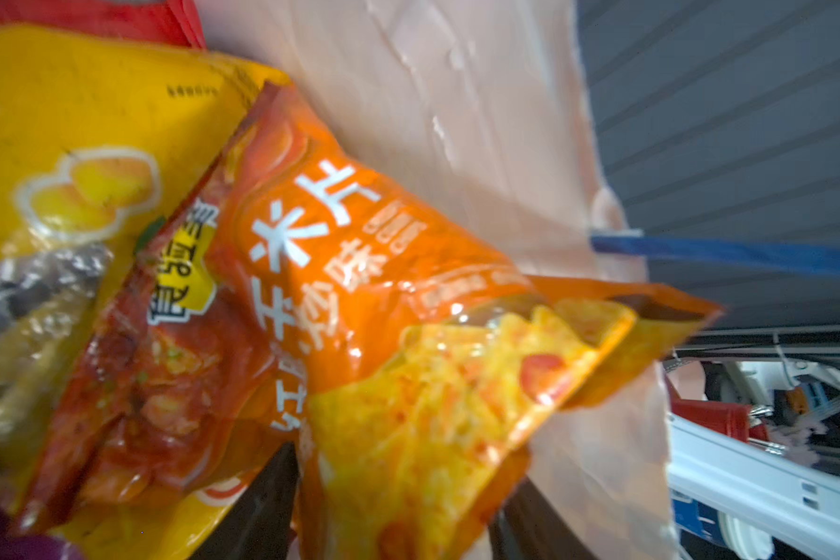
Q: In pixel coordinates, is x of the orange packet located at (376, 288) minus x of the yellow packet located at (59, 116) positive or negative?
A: positive
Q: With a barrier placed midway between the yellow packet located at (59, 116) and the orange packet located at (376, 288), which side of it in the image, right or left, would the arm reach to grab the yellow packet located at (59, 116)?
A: left
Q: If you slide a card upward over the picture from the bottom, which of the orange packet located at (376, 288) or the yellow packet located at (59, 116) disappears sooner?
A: the orange packet
